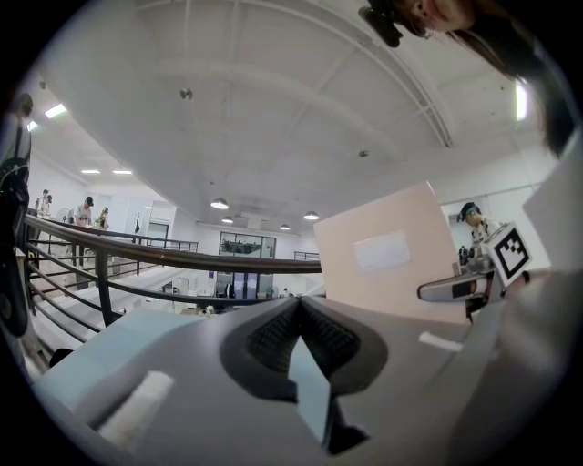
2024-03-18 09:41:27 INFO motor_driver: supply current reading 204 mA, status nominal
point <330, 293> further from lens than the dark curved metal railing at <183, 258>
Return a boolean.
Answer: False
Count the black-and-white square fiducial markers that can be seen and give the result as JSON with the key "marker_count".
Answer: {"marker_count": 1}
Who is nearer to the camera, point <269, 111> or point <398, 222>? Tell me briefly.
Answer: Point <398, 222> is the nearer one.
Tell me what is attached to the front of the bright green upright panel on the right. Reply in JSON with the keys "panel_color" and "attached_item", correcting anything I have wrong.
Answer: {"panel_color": "pale pink or beige, not bright green", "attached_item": "a white rectangular label"}
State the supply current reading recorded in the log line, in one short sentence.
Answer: The supply current reading was 204 mA.
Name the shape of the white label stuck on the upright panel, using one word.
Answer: Rectangle
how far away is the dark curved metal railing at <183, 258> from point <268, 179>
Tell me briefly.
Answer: roughly 4.24 meters
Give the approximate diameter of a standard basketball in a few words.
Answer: About 24 centimeters
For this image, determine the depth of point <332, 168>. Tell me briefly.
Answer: Looks like 3.80 meters.
